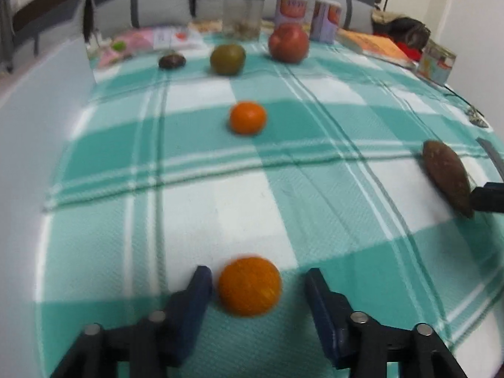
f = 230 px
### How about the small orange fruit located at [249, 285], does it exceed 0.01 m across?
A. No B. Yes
B

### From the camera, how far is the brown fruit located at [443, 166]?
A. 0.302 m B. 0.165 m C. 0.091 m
B

